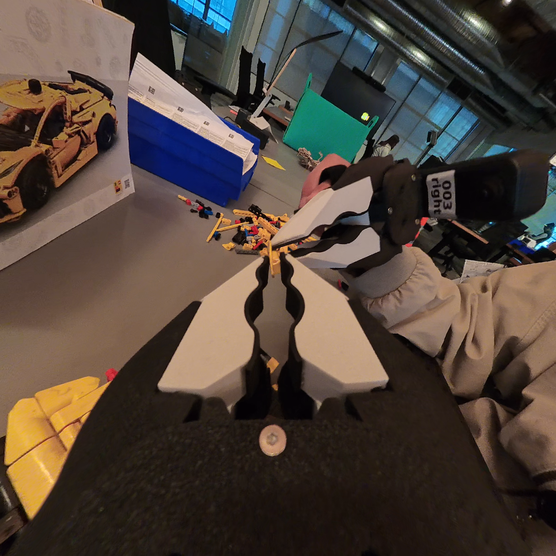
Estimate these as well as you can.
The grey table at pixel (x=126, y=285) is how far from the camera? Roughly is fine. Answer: ~0.24 meters.
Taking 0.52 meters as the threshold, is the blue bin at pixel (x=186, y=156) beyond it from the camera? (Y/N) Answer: N.
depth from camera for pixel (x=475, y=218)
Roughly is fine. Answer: ~0.18 meters.
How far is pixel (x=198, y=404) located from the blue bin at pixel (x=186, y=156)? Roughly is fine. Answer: ~0.43 meters.
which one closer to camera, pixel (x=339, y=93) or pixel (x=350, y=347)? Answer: Pixel (x=350, y=347).
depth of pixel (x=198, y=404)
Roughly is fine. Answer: ~0.06 meters.
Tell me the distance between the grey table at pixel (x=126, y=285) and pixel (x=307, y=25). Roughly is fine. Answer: ~7.08 meters.
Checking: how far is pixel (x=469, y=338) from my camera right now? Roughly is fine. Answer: ~0.35 meters.
